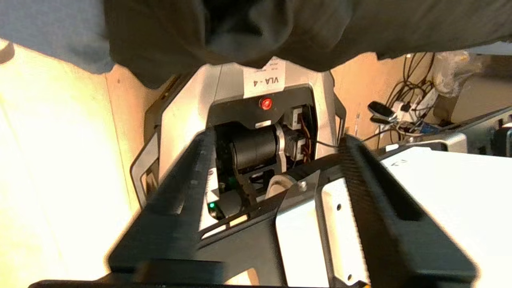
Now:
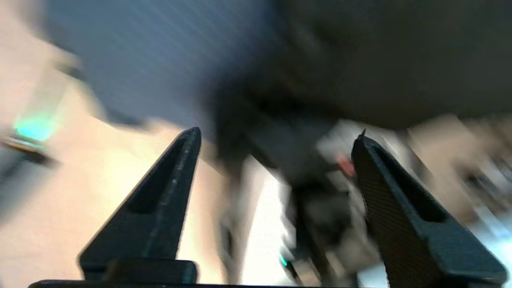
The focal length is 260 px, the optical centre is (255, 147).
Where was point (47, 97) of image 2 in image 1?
out of view
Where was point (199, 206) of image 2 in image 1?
[109, 165]
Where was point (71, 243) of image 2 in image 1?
out of view
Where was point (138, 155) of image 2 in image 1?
[12, 108]
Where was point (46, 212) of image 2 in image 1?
out of view
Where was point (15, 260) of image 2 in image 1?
out of view
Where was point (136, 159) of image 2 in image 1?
[10, 114]
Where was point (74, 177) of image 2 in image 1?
out of view
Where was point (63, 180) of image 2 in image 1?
out of view
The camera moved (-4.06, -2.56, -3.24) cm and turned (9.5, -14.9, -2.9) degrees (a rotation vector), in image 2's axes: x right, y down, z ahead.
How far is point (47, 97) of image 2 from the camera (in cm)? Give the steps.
Match in image 1: out of view, so can't triangulate
Depth ≈ 62.5 cm
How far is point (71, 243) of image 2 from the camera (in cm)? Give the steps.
Match in image 1: out of view, so can't triangulate
Depth ≈ 73.4 cm
